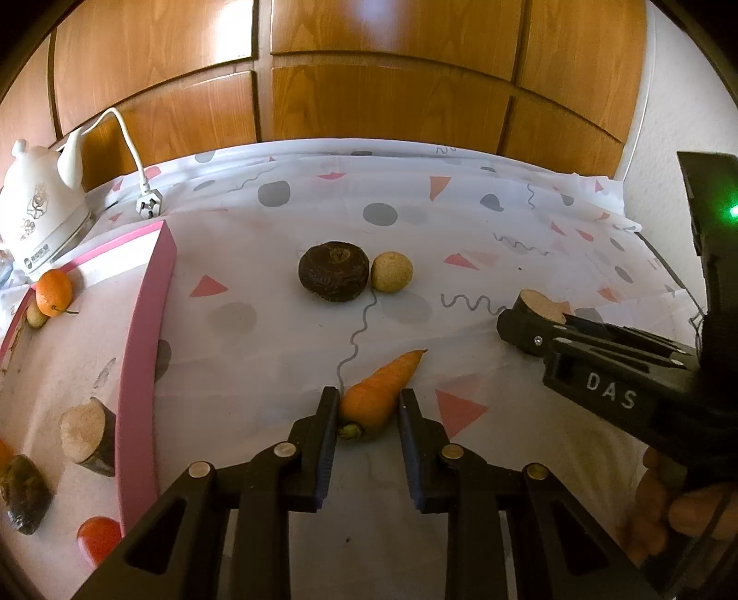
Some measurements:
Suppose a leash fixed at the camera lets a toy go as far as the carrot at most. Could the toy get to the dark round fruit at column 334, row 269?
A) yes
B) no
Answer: B
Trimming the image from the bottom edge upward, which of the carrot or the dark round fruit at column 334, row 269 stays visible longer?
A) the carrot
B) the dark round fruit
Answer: B
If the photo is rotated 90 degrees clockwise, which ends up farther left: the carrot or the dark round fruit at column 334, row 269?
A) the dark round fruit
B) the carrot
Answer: B
